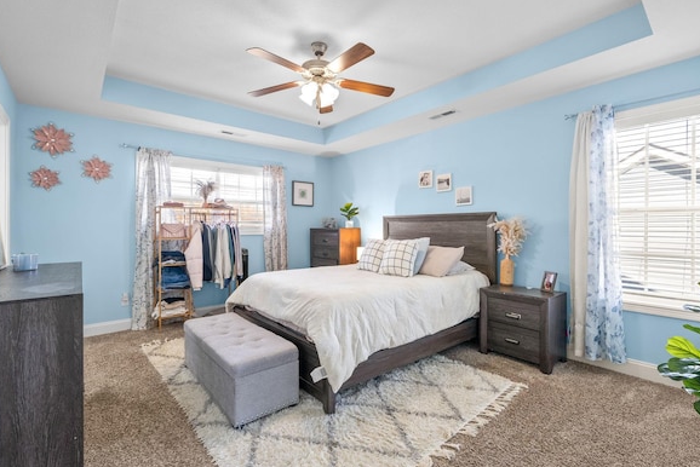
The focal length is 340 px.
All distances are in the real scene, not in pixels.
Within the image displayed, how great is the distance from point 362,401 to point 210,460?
102cm

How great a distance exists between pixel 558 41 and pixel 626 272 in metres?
2.01

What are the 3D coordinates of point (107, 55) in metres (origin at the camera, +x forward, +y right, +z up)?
(2.61, -1.82, 1.34)

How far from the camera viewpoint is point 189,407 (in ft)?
7.90

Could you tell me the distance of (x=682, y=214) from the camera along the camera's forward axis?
261 centimetres

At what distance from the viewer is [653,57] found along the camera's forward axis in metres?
2.50

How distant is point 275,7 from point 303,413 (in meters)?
2.74

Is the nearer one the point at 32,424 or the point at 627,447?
the point at 32,424

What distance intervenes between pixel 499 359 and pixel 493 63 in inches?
108

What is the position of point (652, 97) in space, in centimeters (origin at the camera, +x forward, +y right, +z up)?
(269, 244, 110)

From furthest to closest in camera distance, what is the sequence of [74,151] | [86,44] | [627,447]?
1. [74,151]
2. [86,44]
3. [627,447]

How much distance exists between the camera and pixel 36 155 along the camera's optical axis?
3668 mm

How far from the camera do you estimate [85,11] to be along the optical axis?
6.84ft

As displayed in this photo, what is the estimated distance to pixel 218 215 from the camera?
4.95m

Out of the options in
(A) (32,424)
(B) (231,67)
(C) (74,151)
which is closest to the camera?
(A) (32,424)

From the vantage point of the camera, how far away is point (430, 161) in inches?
176

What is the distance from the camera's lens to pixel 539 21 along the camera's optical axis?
2453 millimetres

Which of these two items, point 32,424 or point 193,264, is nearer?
point 32,424

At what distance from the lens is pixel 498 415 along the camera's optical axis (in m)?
2.25

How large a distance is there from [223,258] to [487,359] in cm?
336

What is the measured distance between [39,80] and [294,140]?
8.85 feet

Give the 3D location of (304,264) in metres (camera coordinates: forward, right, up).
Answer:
(5.85, -0.76, -0.52)

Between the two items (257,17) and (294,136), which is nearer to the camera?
(257,17)
